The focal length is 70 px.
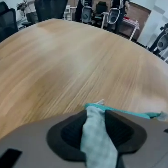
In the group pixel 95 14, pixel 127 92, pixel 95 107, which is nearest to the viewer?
pixel 95 107

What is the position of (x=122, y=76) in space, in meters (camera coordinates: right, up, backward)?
(0.107, 0.019, -0.174)

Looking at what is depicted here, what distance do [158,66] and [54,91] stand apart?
434 millimetres

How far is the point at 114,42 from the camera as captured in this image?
271 mm

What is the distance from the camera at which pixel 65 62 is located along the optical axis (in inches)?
7.54

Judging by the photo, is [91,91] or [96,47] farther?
[96,47]

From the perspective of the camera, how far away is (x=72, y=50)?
0.222 metres

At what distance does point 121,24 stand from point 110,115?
2487 millimetres

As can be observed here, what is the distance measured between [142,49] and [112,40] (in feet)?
0.617

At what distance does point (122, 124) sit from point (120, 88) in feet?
0.362

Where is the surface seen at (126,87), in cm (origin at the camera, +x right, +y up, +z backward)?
(10.9, -1.1, -15.8)

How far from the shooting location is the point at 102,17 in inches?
74.16

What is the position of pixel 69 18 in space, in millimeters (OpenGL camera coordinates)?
(-922, 3454, -2786)

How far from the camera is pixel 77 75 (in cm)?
17.1

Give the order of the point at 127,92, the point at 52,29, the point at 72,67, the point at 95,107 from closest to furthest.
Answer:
the point at 95,107 < the point at 127,92 < the point at 72,67 < the point at 52,29

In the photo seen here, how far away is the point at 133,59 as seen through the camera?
0.219 m

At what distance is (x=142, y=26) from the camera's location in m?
1.526

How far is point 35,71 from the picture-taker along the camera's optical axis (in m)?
0.172

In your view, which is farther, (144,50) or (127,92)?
(144,50)

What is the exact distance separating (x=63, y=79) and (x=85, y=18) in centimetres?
230.7

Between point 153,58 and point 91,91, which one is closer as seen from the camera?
point 91,91

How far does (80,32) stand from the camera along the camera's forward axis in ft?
1.015

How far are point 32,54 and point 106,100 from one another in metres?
0.277
